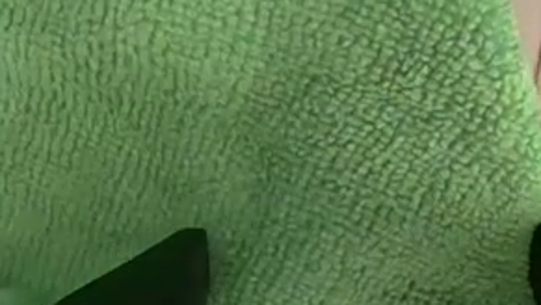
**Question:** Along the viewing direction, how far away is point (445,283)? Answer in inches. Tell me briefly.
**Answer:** Approximately 4.1 inches.

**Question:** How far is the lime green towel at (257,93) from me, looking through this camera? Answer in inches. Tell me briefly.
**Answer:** Roughly 4.0 inches.

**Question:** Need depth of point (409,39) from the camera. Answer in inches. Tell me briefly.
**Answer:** About 3.8 inches from the camera.

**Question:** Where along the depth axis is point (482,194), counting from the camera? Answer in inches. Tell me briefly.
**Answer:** 3.9 inches, roughly.

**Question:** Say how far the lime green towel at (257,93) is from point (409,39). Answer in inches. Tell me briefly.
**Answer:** Approximately 1.1 inches.

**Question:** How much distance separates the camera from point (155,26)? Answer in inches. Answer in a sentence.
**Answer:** Its depth is about 4.0 inches.

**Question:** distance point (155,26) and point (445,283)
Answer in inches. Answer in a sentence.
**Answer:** That's roughly 2.6 inches.

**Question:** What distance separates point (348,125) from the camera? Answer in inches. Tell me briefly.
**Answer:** Depth: 3.9 inches.

